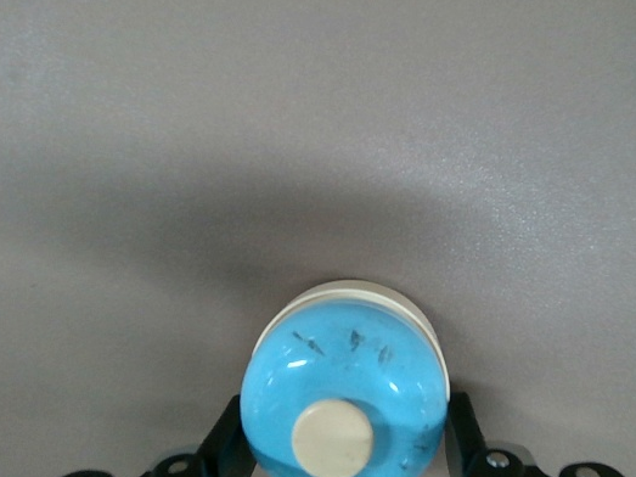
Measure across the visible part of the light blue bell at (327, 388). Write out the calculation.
Actual size ≈ 5.5 cm
Edges: (251, 359), (442, 431)
Apparent size = √((442 - 251)² + (431 - 359)²) = 204 px
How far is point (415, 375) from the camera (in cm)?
12.2
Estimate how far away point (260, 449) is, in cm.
12.2
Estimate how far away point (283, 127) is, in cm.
15.1
